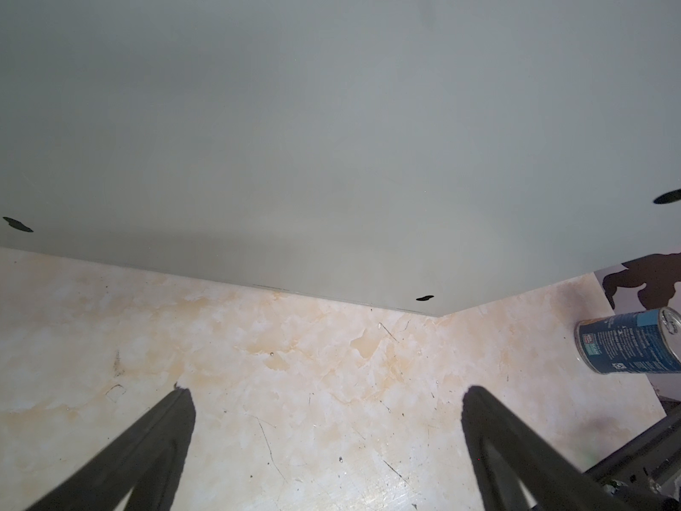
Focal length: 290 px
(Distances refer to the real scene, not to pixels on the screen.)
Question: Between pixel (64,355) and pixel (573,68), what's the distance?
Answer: 38.5 cm

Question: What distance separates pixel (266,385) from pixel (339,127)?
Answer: 26.7 cm

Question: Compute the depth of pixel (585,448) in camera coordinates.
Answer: 44.5 cm

